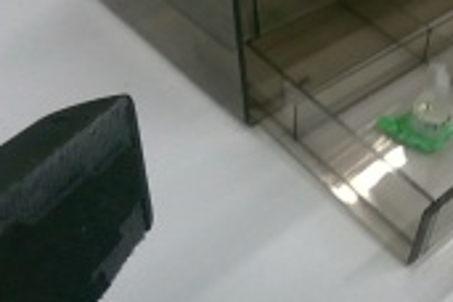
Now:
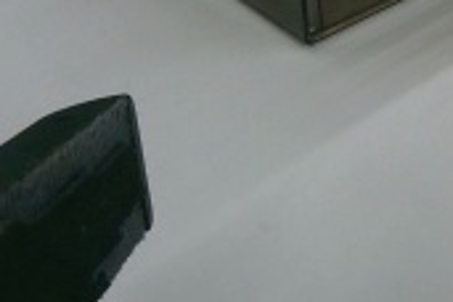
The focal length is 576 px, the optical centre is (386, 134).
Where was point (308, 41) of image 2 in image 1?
[246, 120]
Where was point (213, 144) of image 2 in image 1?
[146, 244]
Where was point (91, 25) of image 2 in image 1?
[14, 92]
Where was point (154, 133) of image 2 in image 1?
hidden
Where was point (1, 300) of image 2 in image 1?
on the gripper
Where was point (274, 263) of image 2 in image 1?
out of view
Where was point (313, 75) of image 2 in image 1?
[251, 160]
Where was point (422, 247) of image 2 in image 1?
out of view
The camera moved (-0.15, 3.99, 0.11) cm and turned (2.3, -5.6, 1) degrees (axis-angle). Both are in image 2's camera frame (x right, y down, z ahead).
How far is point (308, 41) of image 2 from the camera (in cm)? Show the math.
Same point in image 1: (246, 120)
Lens distortion: small
Corrected for the turn = (246, 120) rotated by (-2.3, 5.6, -1) degrees = (304, 145)
Disparity in y = 145 − 41 = 104 px
Pixels from centre = 145 − 134 = 11 px
Depth = (focal length × move down − pixels from centre × move ahead) ÷ disparity = (576 × 3.99 − 11 × 0.11) ÷ 104 = (2298.24 − 1.21) ÷ 104 = 2297.03 ÷ 104 = 22.1 cm
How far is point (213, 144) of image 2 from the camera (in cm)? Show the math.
Same point in image 1: (146, 244)
Lens distortion: small
Corrected for the turn = (146, 244) rotated by (-2.3, 5.6, -1) degrees = (210, 268)
Disparity in y = 268 − 144 = 124 px
Pixels from centre = 268 − 134 = 134 px
Depth = (focal length × move down − pixels from centre × move ahead) ÷ disparity = (576 × 3.99 − 134 × 0.11) ÷ 124 = (2298.24 − 14.74) ÷ 124 = 2283.5 ÷ 124 = 18.4 cm
